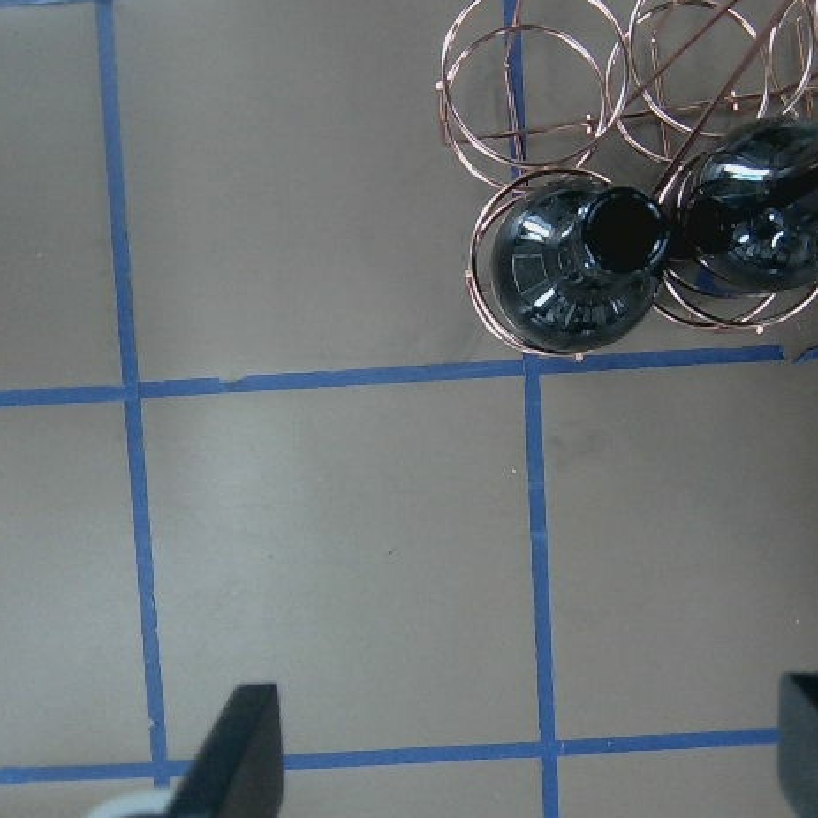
1. Which way and how far, horizontally and vertically, to line the fingers up with the wine basket at (654, 92)?
10.1 centimetres to the right and 20.7 centimetres up
